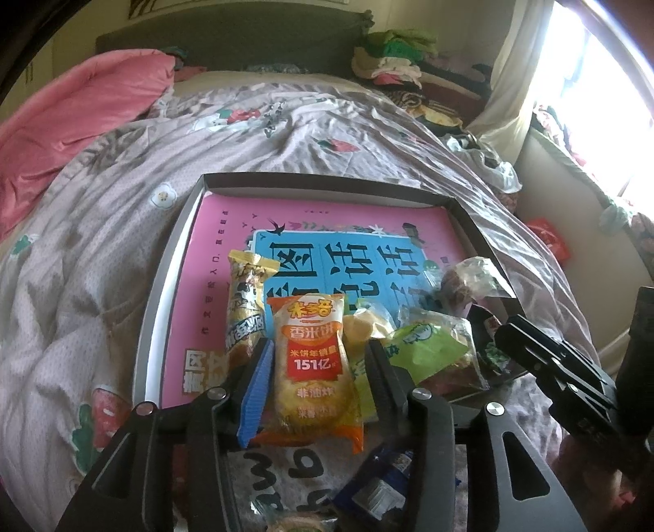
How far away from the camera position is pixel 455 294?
0.19 m

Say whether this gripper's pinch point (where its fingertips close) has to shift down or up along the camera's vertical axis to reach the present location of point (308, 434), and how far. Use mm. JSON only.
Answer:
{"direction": "down", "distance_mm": 32}

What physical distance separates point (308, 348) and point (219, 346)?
7.6 cm

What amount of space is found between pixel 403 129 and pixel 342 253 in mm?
528

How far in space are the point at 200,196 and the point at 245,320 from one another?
156 mm

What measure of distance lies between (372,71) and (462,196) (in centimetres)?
139.6

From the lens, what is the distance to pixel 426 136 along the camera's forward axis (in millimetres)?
543

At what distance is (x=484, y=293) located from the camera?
0.586 ft

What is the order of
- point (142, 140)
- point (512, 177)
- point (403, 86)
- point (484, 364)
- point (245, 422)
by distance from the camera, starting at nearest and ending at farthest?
point (245, 422)
point (484, 364)
point (142, 140)
point (512, 177)
point (403, 86)

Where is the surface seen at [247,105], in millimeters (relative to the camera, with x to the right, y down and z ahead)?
(-177, -416, 476)

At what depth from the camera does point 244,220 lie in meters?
0.23

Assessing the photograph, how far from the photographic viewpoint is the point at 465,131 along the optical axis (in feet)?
3.97

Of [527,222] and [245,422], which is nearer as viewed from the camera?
[245,422]

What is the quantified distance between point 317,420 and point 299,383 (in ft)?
0.06

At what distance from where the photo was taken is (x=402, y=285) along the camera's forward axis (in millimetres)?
214

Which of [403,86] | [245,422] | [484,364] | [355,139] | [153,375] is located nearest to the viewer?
[245,422]

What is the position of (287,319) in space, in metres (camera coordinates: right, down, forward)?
(-0.017, 0.020, 0.125)

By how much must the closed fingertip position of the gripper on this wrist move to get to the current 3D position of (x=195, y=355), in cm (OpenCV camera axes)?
(-8.4, 1.5, 1.7)

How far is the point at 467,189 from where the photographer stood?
1.205 feet

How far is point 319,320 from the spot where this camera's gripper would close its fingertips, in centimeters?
1.6

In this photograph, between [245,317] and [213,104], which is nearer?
[245,317]

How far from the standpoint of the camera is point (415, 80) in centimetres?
110.9

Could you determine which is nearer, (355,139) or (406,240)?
(406,240)

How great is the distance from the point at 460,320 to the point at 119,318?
0.825ft

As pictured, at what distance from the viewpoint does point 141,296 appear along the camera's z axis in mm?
154

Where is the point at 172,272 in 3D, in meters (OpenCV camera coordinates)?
(-0.115, -0.006, 0.170)

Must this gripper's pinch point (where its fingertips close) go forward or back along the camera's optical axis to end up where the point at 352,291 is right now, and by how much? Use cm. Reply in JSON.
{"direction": "forward", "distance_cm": 7.1}
